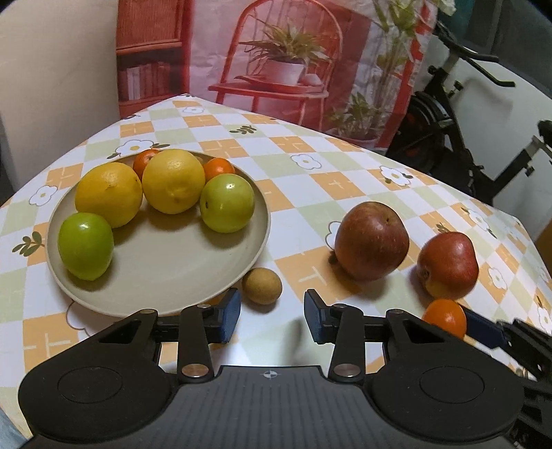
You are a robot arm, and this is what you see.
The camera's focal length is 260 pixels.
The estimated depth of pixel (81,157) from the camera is 275 millimetres.
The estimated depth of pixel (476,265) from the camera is 176 millimetres.
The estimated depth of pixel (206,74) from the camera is 648 millimetres.
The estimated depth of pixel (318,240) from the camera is 241 millimetres.
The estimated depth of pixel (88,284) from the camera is 153 millimetres.
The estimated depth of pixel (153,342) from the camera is 80 millimetres.
